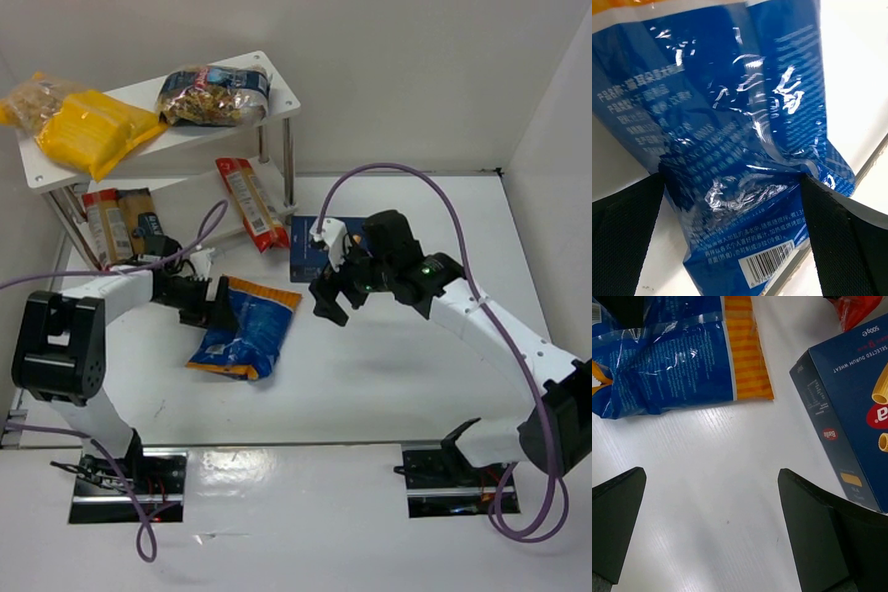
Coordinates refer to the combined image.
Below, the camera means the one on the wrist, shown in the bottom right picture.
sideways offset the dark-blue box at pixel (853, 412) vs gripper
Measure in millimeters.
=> 147 millimeters to the right or so.
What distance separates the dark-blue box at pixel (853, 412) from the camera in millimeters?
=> Roughly 254 millimeters from the viewpoint.
